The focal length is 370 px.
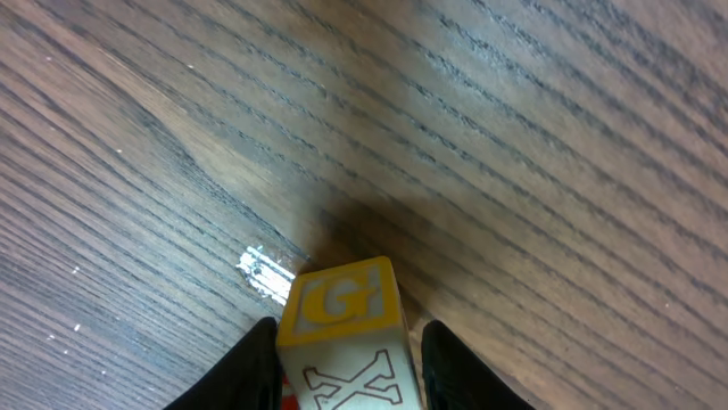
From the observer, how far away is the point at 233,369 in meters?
0.07

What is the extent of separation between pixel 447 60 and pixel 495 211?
0.140 ft

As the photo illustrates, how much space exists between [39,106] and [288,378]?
0.306 ft

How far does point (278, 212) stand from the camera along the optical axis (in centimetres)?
10.4

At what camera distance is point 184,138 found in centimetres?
9.7

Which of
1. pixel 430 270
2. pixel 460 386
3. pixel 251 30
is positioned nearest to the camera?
pixel 460 386

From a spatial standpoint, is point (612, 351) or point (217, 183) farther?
point (612, 351)

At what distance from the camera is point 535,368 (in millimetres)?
125

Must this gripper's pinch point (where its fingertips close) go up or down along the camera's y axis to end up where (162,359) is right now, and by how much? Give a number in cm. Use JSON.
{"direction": "down", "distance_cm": 1.9}

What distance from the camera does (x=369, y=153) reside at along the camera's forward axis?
0.10 m

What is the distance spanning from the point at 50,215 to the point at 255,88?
0.07 metres

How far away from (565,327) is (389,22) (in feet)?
0.35

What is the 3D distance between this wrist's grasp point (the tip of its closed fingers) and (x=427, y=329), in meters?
0.02

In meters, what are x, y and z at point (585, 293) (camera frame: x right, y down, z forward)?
(0.069, 0.028, 0.113)

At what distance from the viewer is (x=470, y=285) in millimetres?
112

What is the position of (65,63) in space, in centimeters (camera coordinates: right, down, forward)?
(-7.3, -3.4, 9.0)

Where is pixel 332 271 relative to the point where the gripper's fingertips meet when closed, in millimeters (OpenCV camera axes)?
(-8, -16, 9)

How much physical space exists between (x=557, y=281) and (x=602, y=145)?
4.2 centimetres

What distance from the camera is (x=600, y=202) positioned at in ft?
0.34

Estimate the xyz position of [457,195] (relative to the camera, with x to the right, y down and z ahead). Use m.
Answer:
(0.027, -0.002, 0.102)

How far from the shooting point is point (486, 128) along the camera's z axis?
0.311 feet

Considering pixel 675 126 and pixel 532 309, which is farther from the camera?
pixel 532 309

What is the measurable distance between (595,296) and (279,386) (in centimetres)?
9.7

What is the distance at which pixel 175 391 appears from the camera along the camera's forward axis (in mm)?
131

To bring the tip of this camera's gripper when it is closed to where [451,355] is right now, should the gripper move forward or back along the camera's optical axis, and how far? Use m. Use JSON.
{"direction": "back", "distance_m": 0.021}

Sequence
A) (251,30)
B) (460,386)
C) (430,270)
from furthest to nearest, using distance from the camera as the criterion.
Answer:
(430,270) → (251,30) → (460,386)
